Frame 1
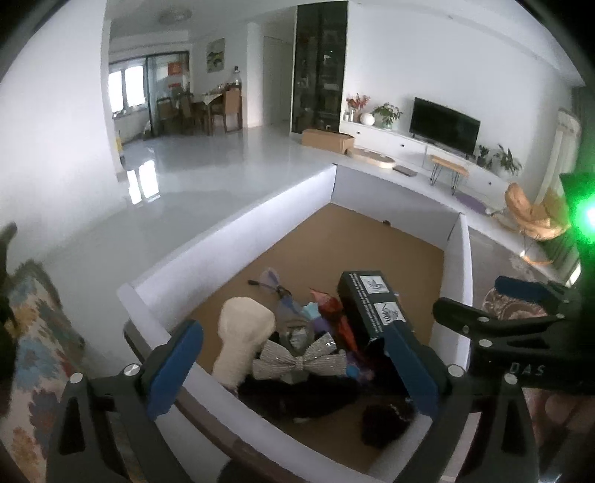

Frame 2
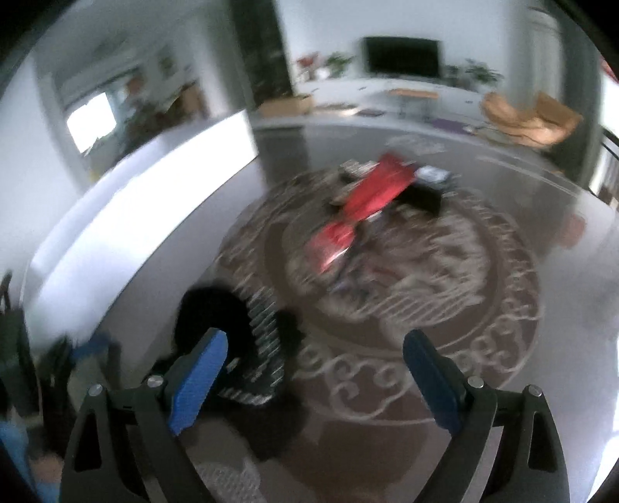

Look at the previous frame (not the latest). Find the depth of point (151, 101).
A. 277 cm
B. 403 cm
A
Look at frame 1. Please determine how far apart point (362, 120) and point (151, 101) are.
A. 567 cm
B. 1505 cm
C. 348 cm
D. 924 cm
C
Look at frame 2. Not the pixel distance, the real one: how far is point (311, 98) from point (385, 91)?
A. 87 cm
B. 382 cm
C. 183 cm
A
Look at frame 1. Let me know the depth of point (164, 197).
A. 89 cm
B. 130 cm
B
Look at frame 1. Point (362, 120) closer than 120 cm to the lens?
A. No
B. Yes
A
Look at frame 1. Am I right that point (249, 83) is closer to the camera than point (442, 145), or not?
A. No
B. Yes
A
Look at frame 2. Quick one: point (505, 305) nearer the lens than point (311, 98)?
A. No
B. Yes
B
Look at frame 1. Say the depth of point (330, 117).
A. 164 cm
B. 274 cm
B
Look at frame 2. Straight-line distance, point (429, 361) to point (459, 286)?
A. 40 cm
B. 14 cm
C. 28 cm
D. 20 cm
B
